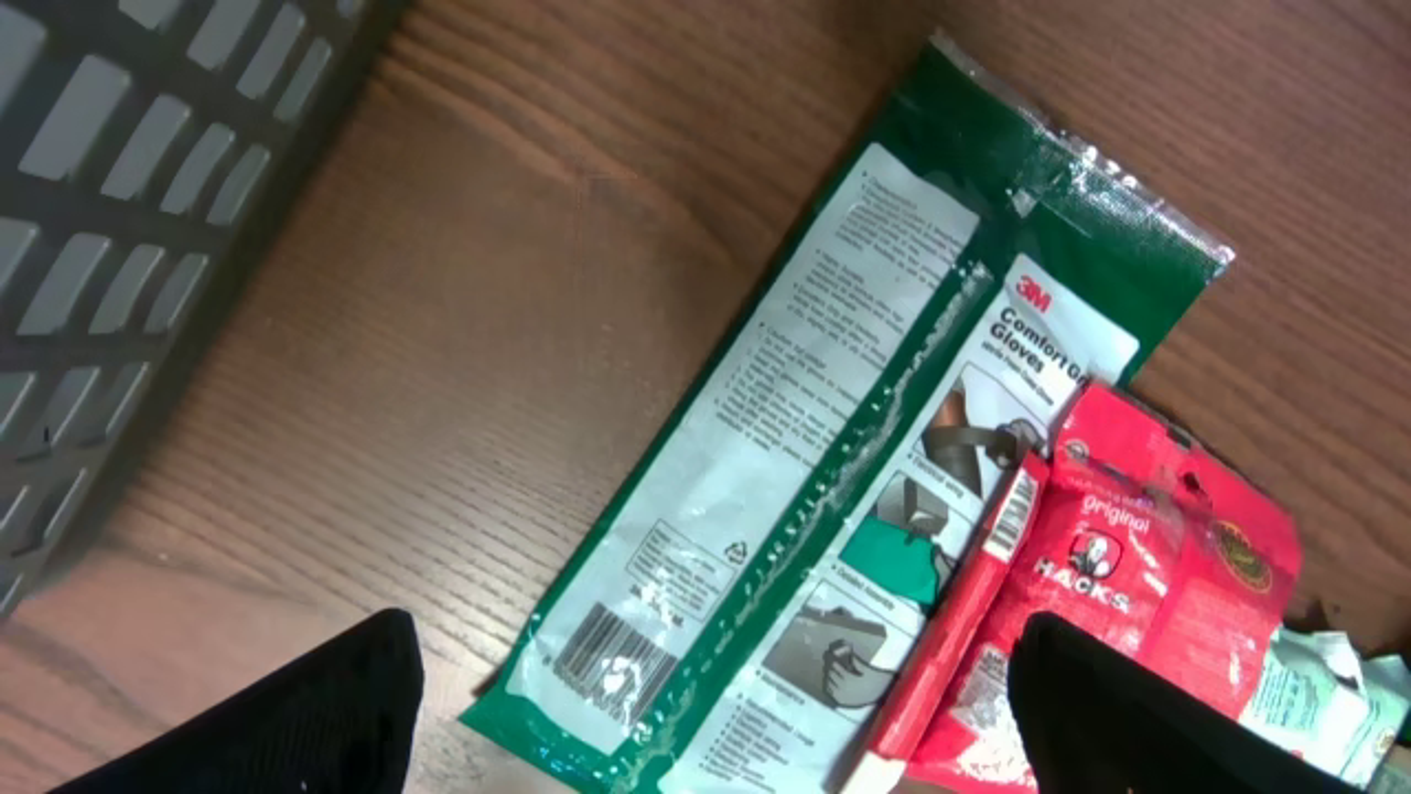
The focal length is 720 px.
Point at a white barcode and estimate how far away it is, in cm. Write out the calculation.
Pixel: (614, 669)
Endpoints: (571, 636), (654, 695)
Apparent size = √((654 − 571)² + (695 − 636)²) = 102 px
Physical size ≈ 3.7 cm
Depth = focal length × physical size / apparent size = 720 × 3.7 / 102 = 26.1 cm
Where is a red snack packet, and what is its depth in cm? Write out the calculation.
Pixel: (1158, 554)
Endpoints: (1006, 581), (1251, 692)
Apparent size = √((1251 − 1006)² + (692 − 581)²) = 269 px
Physical size ≈ 9.4 cm
Depth = focal length × physical size / apparent size = 720 × 9.4 / 269 = 25.2 cm
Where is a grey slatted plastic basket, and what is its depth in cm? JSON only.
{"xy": [173, 98], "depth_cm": 16.0}
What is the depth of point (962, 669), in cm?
25.9
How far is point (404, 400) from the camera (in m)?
0.27
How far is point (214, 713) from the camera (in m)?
0.07
